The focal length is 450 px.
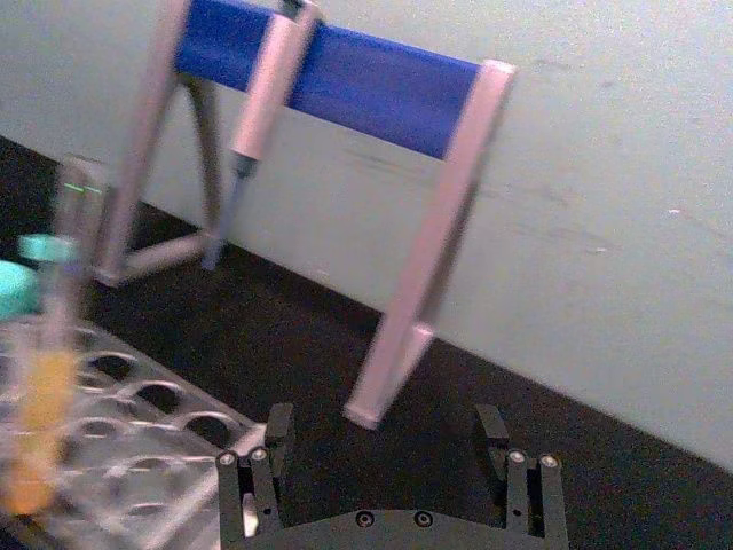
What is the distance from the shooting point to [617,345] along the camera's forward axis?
42.7 centimetres

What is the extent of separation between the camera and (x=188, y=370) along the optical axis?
0.36 metres

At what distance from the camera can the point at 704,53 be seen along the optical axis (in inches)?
13.32

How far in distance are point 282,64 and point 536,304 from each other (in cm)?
31.8

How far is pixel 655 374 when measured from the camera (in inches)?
16.58

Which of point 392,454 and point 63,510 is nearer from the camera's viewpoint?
point 63,510

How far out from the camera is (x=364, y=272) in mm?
518

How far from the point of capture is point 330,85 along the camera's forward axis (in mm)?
340

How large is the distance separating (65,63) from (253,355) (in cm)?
51.5

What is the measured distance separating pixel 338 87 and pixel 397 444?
27.4cm

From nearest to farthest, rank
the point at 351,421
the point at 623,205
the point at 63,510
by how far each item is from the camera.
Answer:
the point at 63,510
the point at 351,421
the point at 623,205

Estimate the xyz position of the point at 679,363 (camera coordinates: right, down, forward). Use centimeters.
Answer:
(29.0, 8.1, 41.0)

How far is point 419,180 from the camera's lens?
0.46 meters

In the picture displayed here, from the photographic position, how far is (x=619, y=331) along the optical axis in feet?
1.39

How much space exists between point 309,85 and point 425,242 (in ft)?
0.50

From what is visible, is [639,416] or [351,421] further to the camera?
[639,416]

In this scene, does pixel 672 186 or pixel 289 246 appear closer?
pixel 672 186

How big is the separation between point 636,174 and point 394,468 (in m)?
0.31

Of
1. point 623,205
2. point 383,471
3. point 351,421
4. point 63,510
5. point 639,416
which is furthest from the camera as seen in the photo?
point 639,416

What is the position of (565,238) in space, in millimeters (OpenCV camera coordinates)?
(187, -34, 418)

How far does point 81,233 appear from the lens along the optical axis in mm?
200

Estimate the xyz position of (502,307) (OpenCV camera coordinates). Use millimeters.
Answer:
(142, 33, 462)

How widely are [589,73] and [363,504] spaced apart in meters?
0.38
